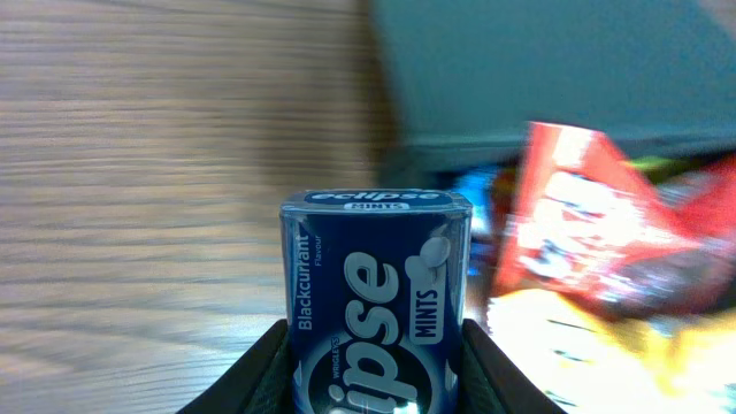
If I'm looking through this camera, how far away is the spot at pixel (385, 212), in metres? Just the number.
0.069

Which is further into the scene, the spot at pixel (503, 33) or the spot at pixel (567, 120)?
spot at pixel (503, 33)

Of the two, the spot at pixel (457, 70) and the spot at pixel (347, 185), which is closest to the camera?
spot at pixel (457, 70)

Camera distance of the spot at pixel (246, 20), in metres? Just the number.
0.214

